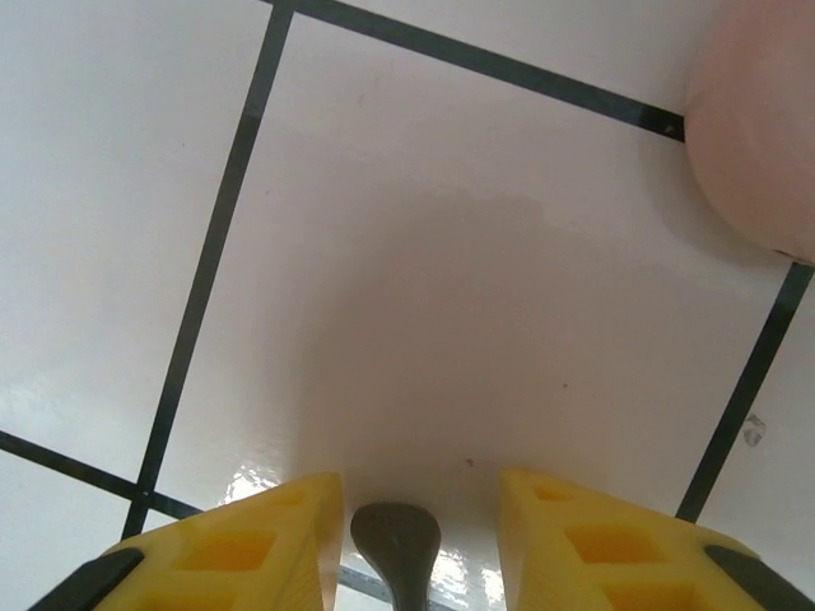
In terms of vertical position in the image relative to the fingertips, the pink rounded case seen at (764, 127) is further up.
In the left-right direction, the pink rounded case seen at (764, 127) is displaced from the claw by 46 mm right.
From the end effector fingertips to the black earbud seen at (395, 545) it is 9 mm.
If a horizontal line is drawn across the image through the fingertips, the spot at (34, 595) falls below it.
